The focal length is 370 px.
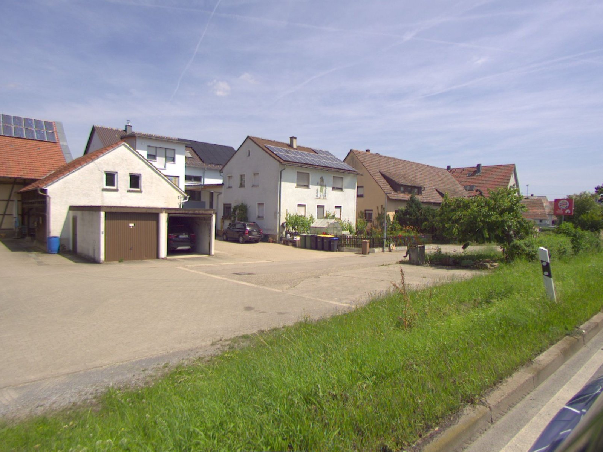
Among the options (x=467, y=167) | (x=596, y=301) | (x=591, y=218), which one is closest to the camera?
(x=596, y=301)

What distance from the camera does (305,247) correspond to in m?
28.4

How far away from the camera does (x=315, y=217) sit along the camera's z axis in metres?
34.6

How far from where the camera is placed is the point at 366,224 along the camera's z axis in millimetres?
38450

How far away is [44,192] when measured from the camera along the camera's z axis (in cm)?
2018

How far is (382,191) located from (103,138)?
29.9 m

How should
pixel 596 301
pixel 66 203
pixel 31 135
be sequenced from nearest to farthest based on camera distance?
pixel 596 301, pixel 66 203, pixel 31 135

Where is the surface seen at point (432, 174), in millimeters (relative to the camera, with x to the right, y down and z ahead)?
(19016, -7246, 56171)

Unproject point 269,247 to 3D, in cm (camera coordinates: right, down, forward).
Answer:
(-235, 154, 2739)

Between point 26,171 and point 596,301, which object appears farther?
point 26,171

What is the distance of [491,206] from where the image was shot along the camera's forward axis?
17541 mm

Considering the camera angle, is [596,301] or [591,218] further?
[591,218]

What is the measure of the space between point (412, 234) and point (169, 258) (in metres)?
22.5

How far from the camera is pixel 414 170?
53.3 m

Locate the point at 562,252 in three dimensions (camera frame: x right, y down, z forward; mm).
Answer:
(12446, 1235, 18861)

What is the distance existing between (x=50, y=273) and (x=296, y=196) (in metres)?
21.9

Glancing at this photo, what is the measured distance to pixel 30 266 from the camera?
49.0 feet

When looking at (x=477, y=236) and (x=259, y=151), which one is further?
(x=259, y=151)

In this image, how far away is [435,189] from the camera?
5235cm

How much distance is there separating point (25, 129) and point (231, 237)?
20697 millimetres

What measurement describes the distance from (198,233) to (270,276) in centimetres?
895

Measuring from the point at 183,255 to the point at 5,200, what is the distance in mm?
19079

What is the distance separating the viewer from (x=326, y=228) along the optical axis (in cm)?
2772
